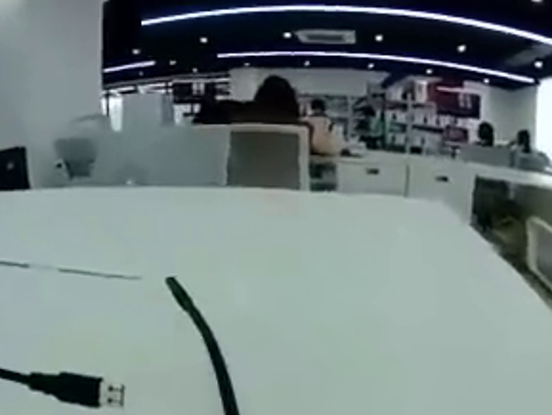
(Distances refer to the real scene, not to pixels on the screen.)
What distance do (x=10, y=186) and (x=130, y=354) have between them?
2778 mm

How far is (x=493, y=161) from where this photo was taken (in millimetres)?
3527

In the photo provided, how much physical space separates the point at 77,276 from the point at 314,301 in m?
0.266

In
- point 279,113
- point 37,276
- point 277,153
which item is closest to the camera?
point 37,276

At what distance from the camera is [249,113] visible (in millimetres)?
2134

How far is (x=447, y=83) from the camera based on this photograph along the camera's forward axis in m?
5.553

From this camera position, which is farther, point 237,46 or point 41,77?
point 237,46

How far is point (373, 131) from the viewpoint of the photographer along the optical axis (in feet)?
17.887

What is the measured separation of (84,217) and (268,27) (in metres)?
5.453

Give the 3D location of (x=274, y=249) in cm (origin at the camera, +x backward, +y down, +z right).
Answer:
(-52.2, 5.5, -0.2)

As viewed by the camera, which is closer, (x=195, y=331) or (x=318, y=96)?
(x=195, y=331)

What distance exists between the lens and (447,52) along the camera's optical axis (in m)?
5.446

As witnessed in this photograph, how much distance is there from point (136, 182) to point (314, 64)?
4.851 metres

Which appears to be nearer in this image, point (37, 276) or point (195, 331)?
point (195, 331)

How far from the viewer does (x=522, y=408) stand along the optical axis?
209 mm

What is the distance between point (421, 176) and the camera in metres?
2.223

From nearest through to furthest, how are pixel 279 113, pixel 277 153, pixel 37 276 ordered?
pixel 37 276, pixel 277 153, pixel 279 113

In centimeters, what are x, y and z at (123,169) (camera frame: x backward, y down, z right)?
(-118.3, -12.9, -46.8)

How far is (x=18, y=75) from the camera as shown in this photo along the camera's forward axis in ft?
8.055

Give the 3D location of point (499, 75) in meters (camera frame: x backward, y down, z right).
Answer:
(-5.403, -2.187, 3.508)

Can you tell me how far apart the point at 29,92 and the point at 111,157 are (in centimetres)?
200.7

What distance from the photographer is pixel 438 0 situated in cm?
430.4

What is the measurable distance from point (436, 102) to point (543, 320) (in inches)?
204.17
